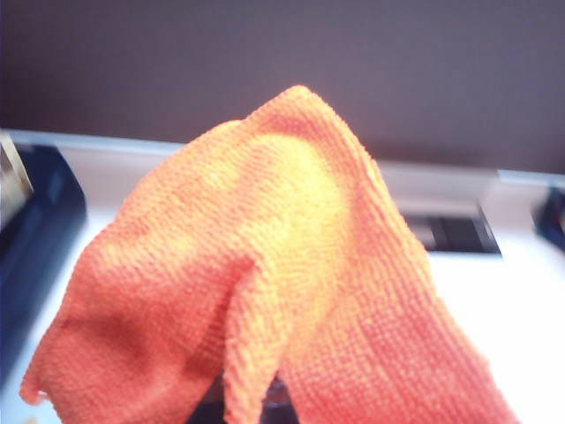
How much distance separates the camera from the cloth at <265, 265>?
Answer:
10.3 centimetres
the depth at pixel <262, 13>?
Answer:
34.9 centimetres
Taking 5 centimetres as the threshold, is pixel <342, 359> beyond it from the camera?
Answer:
yes
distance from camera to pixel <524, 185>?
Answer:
60.1 centimetres
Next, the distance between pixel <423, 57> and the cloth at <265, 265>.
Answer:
36.5 centimetres
